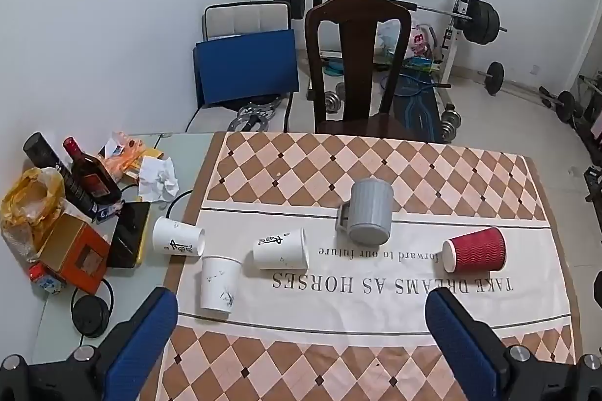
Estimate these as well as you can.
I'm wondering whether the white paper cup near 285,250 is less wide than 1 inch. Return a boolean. False
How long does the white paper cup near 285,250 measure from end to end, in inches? 3.8
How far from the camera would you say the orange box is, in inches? 18.0
